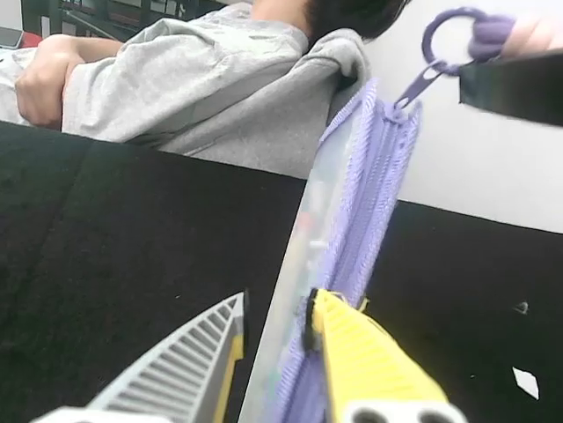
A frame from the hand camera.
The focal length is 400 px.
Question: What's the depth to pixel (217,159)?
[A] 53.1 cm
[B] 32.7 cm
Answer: A

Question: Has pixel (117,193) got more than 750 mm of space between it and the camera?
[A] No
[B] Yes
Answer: A

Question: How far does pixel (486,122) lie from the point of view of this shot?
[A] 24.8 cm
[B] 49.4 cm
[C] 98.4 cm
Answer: C

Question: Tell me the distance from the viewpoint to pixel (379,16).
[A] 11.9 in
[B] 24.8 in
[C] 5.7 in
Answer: B

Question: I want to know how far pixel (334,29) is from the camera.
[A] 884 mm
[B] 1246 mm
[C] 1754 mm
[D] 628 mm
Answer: D

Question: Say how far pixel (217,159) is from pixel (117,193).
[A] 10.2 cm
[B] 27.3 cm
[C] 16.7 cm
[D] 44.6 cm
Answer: C

